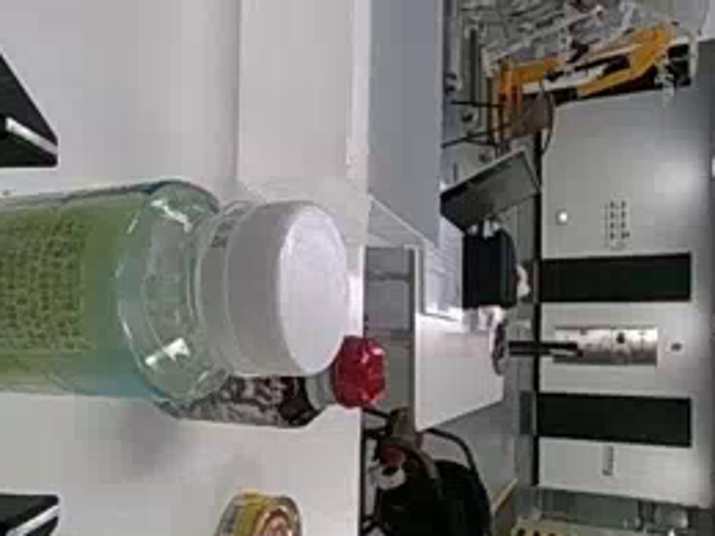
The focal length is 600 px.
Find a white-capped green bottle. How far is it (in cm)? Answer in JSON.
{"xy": [6, 292], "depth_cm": 13.6}
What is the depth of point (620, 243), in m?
6.514
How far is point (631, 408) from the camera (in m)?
6.455
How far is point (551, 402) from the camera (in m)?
6.743
